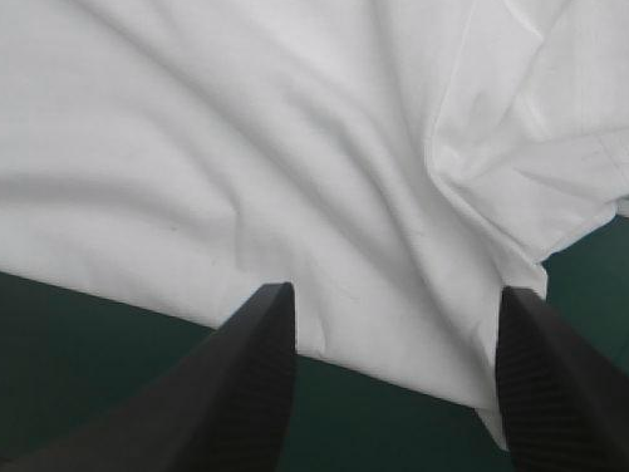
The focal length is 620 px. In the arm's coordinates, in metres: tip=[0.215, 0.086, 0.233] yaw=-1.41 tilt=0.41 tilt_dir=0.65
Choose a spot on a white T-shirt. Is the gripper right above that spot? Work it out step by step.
White T-shirt: at (360, 98)
Going straight down, the gripper lands at: (452, 251)
Offset right in the picture: about -0.044 m
Offset up in the picture: about 0.061 m
Picture right, in the arm's axes = (cos(yaw), sin(yaw)) = (cos(-1.41), sin(-1.41)) = (0.160, -0.987)
Picture up, in the arm's axes = (-sin(yaw), cos(yaw)) = (0.987, 0.160)
Move = offset right * picture right + offset up * picture up = -0.044 * (0.160, -0.987) + 0.061 * (0.987, 0.160) = (0.053, 0.053) m
Goal = tip + move = (0.215, 0.086) + (0.053, 0.053) = (0.268, 0.139) m
Length of the move = sqrt(0.053^2 + 0.053^2) = 0.075 m
Lined up (within 0.02 m)? 0.075 >= 0.02, so no
